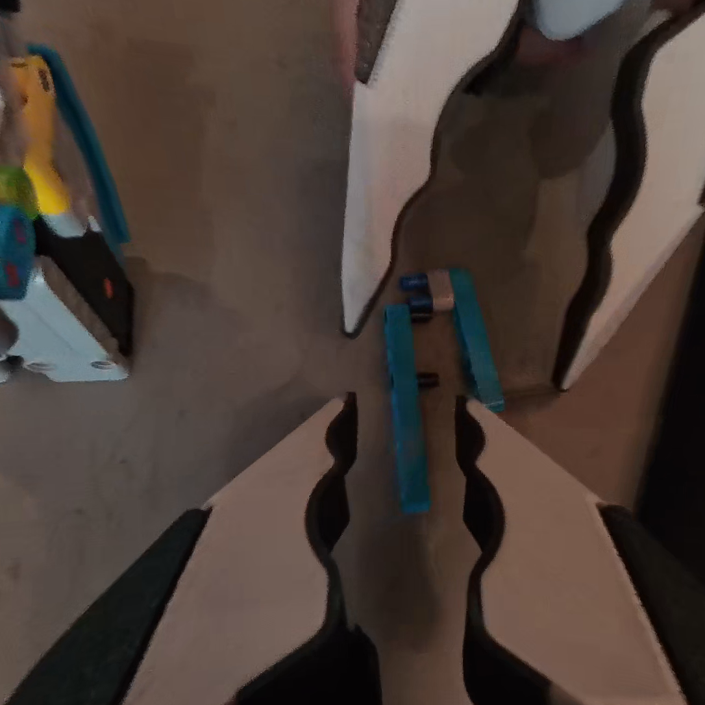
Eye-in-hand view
the tan tabletop located at [210, 164] distance to camera:
0.210 metres.
the shorter blue beam located at [476, 339] distance to camera:
0.179 metres.
the spot at [672, 326] distance to camera:
0.198 metres.
the spot at [576, 185] distance to camera:
0.222 metres.
